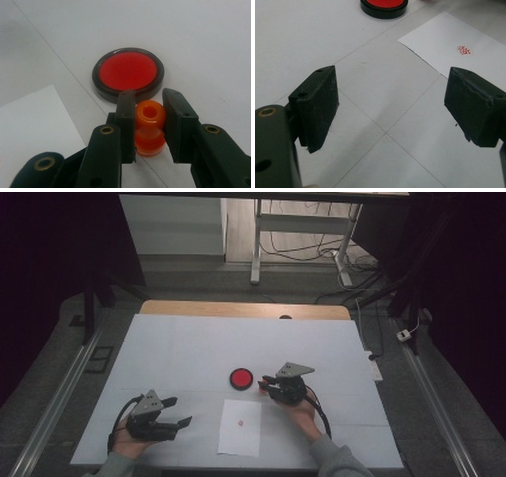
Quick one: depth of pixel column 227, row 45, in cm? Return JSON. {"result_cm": 19.3}
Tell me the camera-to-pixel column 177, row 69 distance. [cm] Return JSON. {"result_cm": 17.6}
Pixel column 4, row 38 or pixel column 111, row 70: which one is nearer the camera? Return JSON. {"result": "pixel column 111, row 70"}
